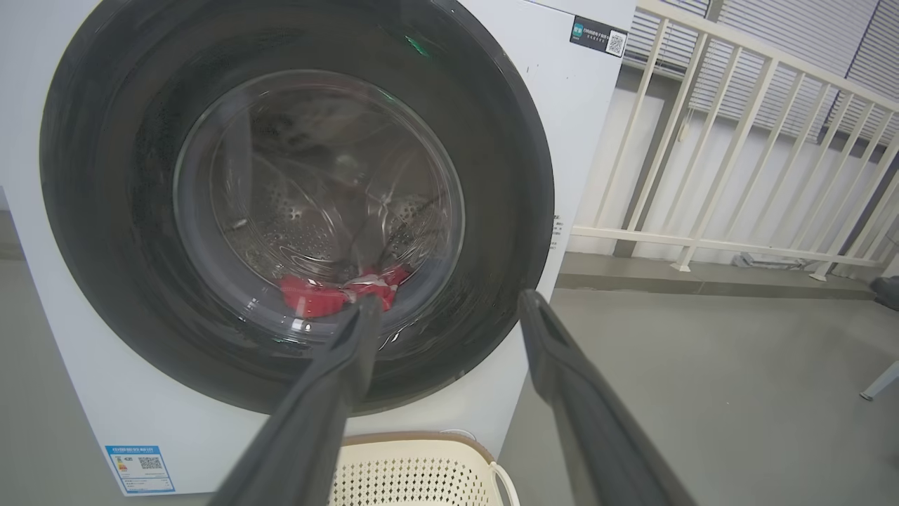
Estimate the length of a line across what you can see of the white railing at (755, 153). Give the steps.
True size ≈ 80.5 cm
Edge pixels: (728, 250), (785, 52)
Apparent size = √((785 − 728)² + (250 − 52)²) = 206 px
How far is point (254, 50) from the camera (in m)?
0.273
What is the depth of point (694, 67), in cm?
121.2
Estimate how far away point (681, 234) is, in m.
1.545
